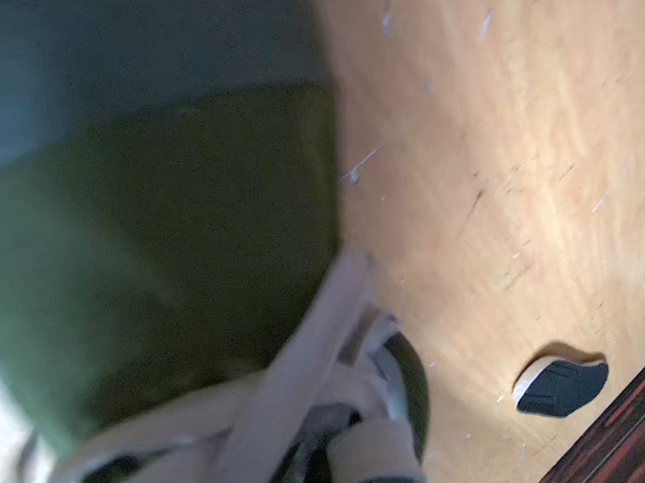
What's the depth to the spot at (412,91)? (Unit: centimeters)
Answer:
15.5 centimeters or so.
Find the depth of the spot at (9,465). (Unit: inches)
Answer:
About 5.7 inches from the camera.
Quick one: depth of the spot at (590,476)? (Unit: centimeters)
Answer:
It's roughly 58.4 centimeters from the lens.
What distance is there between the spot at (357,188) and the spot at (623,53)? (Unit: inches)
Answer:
That's roughly 7.0 inches.
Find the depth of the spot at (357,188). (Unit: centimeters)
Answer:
Somewhere near 16.4 centimeters.
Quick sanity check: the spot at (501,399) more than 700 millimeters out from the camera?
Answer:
Nope.
